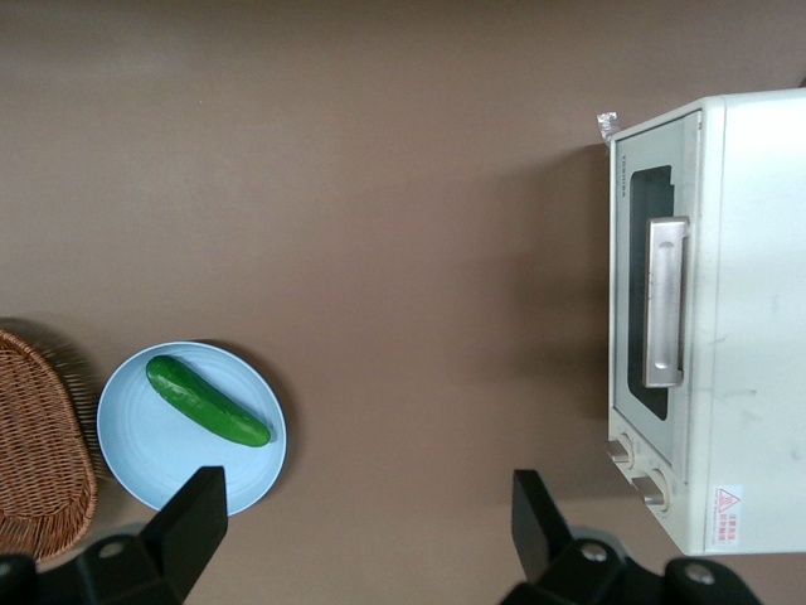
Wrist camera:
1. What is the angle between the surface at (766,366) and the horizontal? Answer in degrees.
2 degrees
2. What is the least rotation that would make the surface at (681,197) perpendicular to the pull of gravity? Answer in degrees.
85 degrees
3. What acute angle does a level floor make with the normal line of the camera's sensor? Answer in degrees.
80 degrees
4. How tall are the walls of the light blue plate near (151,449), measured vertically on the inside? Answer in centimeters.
2 centimetres
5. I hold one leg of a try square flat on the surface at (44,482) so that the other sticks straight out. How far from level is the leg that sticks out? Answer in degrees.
89 degrees
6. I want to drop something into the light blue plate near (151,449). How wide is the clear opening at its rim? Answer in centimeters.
21 centimetres
